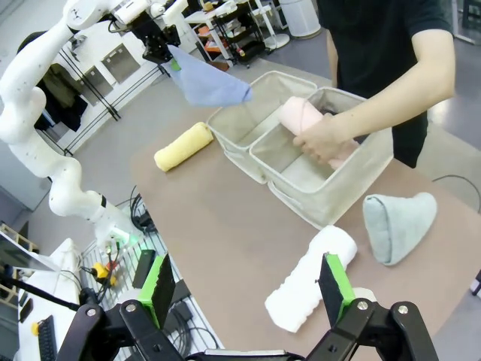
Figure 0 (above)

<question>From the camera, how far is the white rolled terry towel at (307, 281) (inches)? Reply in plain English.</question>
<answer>Depth: 18.3 inches.</answer>
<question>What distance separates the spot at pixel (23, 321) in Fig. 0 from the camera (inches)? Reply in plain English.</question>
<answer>Maybe 38.2 inches.</answer>
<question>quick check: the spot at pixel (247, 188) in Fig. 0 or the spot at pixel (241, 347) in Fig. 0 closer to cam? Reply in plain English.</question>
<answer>The nearer one is the spot at pixel (241, 347) in Fig. 0.</answer>
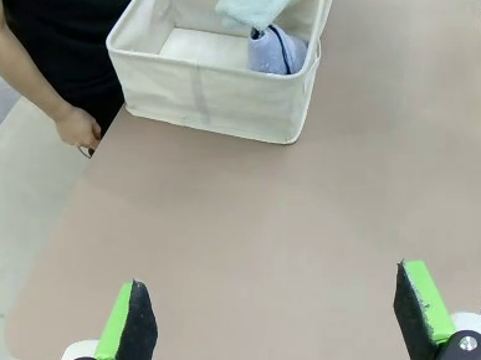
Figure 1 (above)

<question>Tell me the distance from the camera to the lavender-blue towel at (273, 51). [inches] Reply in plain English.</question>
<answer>21.4 inches.</answer>
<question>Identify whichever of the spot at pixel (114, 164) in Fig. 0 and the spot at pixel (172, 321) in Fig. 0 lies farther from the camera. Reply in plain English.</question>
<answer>The spot at pixel (114, 164) in Fig. 0 is deeper.</answer>
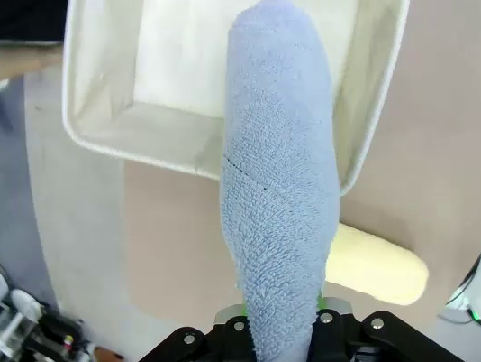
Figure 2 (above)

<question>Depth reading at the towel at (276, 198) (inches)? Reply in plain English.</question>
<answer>Around 5.1 inches.</answer>
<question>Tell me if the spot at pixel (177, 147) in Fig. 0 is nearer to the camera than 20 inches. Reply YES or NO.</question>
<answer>NO</answer>
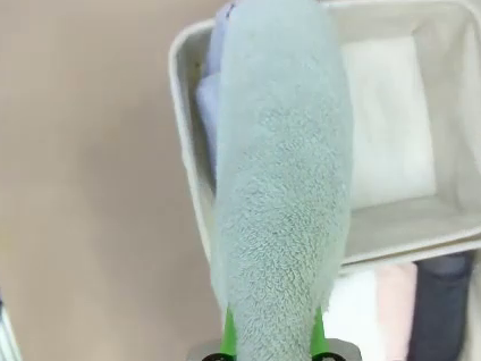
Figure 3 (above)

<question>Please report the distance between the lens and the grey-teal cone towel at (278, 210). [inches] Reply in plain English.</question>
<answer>It's roughly 5.2 inches from the lens.</answer>
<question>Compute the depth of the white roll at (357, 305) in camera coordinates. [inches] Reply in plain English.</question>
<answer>Roughly 13.5 inches.</answer>
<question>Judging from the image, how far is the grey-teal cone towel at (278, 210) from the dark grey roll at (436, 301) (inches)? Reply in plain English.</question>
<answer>Around 14.2 inches.</answer>
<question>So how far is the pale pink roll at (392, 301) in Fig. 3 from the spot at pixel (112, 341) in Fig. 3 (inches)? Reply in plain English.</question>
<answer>13.9 inches</answer>
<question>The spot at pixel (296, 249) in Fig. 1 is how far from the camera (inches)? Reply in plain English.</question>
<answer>Close to 23.0 inches.</answer>
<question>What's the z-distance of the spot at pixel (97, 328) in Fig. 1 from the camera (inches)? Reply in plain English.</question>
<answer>Roughly 21.0 inches from the viewpoint.</answer>
